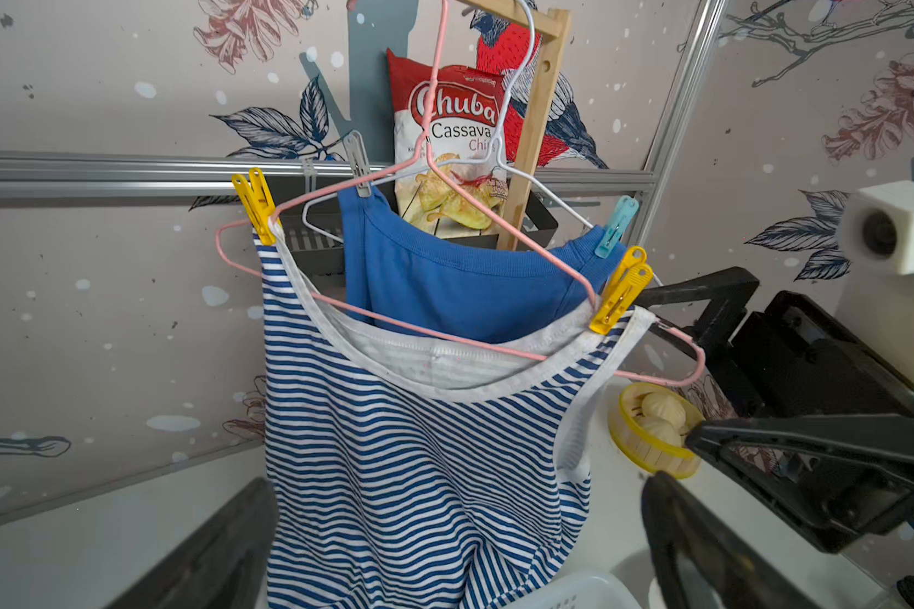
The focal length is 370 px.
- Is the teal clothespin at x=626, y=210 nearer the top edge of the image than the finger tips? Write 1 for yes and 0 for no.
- 1
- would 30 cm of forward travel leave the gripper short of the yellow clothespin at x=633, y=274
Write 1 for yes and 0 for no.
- 0
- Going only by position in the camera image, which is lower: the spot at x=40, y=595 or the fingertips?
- the spot at x=40, y=595
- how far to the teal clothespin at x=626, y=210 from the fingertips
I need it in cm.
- 30 cm
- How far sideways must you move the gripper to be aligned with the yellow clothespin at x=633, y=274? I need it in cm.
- 11 cm to the right
